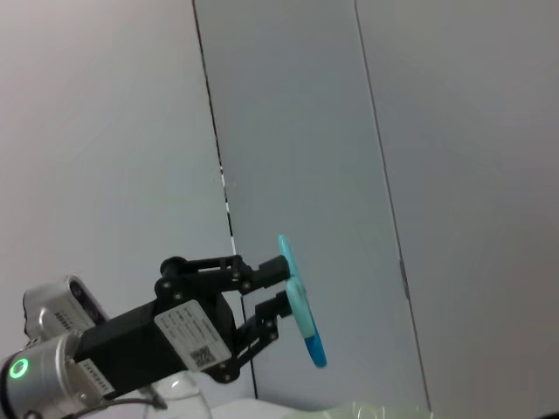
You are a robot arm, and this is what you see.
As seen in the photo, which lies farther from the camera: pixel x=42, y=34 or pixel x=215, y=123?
Pixel x=215, y=123 is deeper.

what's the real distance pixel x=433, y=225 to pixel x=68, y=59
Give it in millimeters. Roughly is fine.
626mm or so.

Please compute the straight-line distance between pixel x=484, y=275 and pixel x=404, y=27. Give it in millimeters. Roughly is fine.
Around 286mm, point to point.

